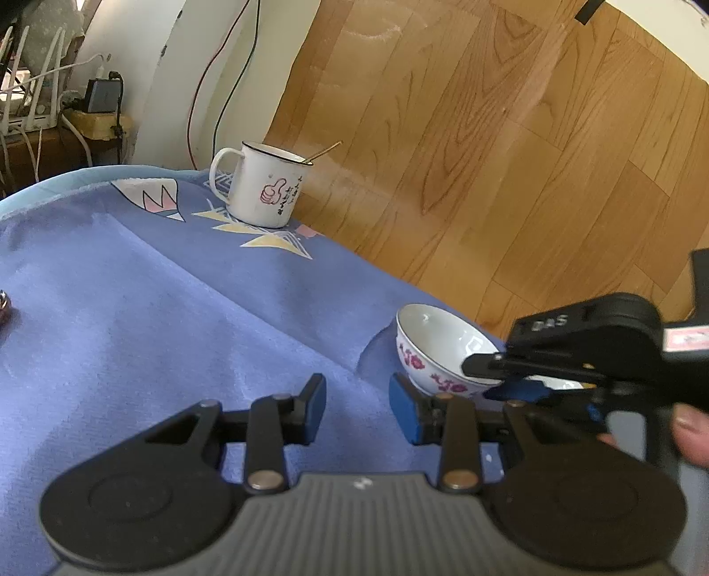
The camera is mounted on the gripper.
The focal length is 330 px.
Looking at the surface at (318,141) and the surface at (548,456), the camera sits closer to the surface at (548,456).
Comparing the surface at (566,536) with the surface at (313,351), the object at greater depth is the surface at (313,351).
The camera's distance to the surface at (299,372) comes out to 19.2 centimeters.
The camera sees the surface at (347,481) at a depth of 5.8 centimeters.
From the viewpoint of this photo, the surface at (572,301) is 41.4 centimeters away.
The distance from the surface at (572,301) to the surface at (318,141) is 45.2 centimeters.
